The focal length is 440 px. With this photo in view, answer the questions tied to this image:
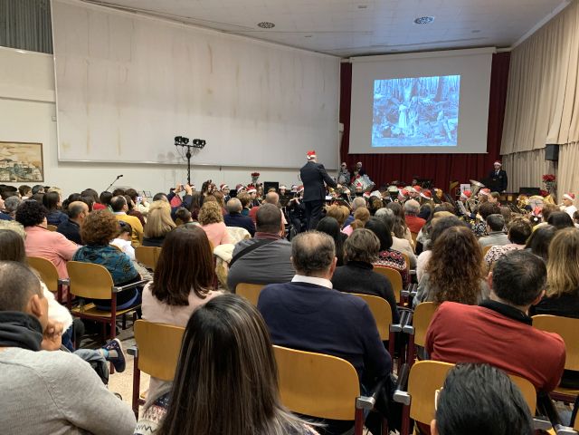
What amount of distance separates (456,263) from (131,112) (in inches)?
404

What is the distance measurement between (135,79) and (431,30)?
7922 mm

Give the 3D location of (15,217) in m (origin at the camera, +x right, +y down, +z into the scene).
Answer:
(-2.34, 0.00, 3.76)

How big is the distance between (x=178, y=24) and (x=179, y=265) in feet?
35.9

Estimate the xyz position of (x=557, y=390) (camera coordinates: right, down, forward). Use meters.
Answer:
(1.47, 0.94, 2.40)

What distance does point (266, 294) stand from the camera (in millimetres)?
2016

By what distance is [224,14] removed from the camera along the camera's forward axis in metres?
10.9

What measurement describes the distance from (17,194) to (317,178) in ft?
16.6

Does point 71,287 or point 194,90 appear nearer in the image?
point 71,287

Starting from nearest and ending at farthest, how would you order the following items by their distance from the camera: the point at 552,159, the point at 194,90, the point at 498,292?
the point at 498,292
the point at 552,159
the point at 194,90

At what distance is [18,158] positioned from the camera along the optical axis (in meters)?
9.54

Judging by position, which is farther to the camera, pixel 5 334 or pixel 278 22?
pixel 278 22

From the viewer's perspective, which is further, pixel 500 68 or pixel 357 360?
pixel 500 68

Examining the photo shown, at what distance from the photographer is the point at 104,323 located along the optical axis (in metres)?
3.52

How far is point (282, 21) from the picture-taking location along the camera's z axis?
1141cm

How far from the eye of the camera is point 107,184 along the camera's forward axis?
10.7m

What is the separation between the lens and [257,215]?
3.41 metres

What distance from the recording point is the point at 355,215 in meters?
5.18

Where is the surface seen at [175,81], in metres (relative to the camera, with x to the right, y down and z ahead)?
(-3.04, -3.62, 11.70)

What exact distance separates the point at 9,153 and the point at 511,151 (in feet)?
43.2

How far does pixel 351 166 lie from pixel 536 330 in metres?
13.9

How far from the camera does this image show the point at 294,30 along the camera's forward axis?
1218 centimetres

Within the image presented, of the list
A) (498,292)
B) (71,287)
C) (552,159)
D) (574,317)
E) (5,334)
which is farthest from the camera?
(552,159)
